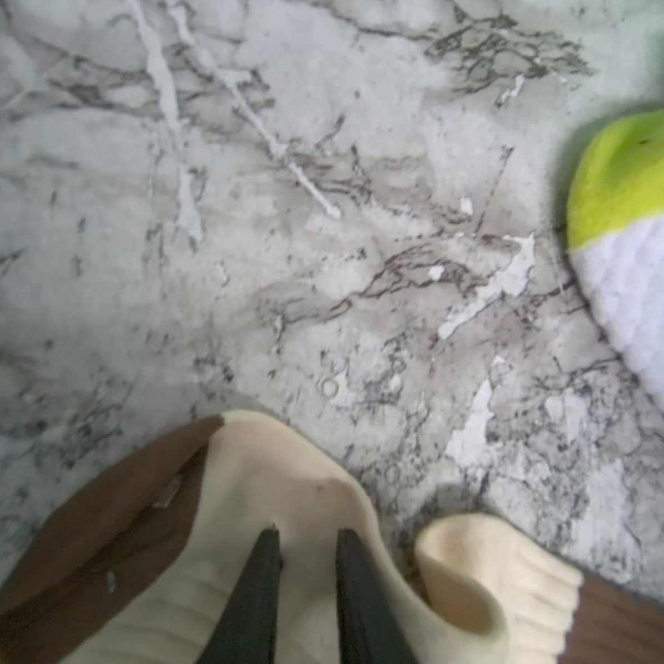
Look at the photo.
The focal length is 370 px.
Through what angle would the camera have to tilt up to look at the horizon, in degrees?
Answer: 71°
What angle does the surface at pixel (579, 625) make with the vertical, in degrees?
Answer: 87°
